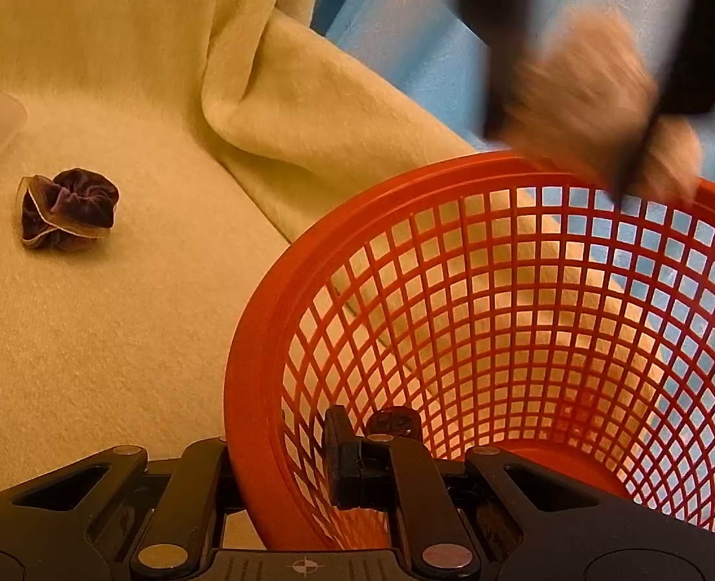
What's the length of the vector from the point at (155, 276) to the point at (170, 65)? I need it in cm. 33
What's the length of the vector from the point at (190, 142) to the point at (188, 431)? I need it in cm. 31
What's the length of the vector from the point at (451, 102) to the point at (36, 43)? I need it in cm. 57
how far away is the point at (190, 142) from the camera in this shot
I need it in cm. 41
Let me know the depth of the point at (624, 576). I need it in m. 0.05
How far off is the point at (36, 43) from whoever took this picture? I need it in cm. 34
